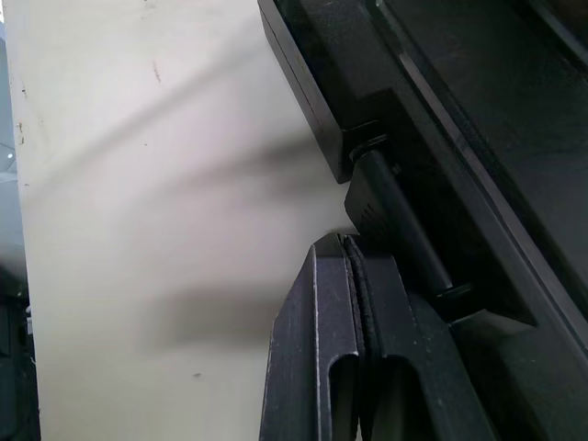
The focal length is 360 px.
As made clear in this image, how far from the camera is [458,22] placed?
83 millimetres

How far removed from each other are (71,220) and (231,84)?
0.227ft

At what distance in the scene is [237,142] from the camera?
0.386 feet

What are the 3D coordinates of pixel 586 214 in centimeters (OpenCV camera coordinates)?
(5.4, -0.1, 6.6)

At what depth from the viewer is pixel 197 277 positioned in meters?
0.100

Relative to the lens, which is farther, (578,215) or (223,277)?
(223,277)

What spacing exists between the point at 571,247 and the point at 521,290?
0.47 inches

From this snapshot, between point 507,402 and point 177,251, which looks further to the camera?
point 177,251

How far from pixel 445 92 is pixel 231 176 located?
0.064 m

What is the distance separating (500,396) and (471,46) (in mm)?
72

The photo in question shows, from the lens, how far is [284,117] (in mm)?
119

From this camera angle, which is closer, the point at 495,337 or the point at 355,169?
the point at 495,337

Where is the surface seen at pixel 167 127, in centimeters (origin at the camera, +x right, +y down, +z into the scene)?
(-4.2, -3.2, 12.3)

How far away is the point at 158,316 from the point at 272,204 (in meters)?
0.044

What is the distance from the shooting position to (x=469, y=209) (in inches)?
2.66

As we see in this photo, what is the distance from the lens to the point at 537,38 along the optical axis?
8.0 centimetres

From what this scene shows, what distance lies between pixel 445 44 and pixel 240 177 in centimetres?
6.5

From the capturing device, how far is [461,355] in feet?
0.214

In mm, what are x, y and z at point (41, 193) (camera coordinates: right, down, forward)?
(-81, -9, 117)

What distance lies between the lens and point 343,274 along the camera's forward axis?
0.233 ft

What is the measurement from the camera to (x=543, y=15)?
0.083 m
